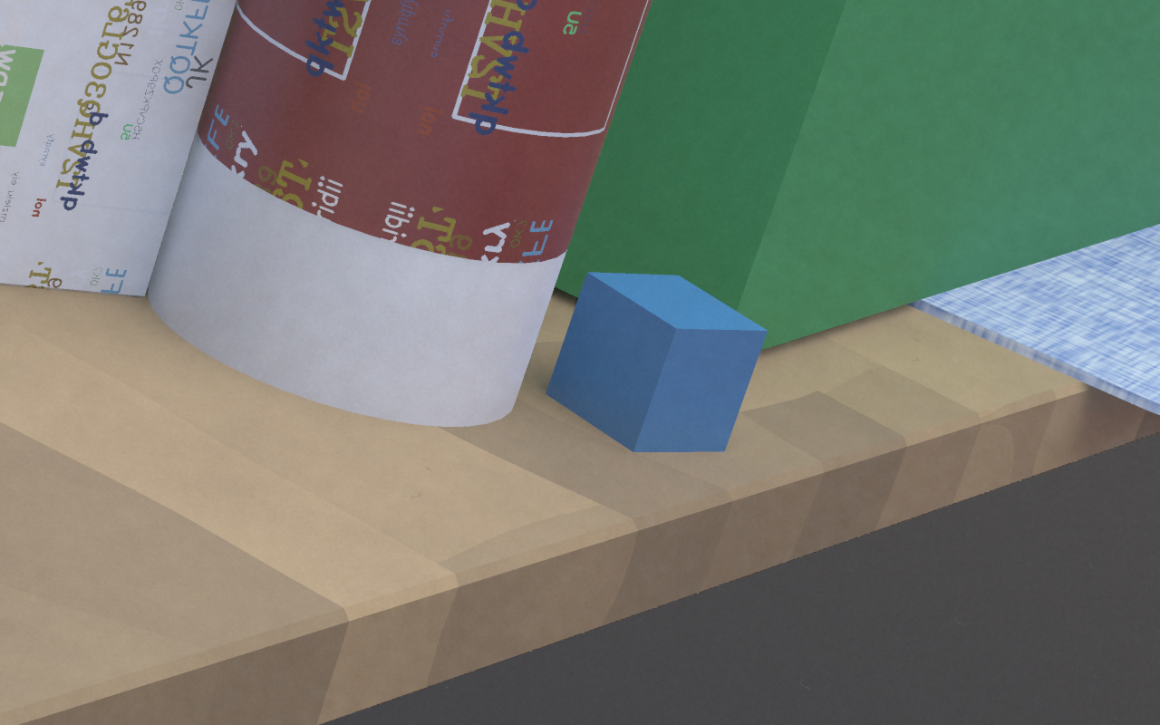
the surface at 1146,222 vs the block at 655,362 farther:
The surface at 1146,222
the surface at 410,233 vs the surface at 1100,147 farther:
The surface at 1100,147
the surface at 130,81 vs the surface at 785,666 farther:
The surface at 785,666
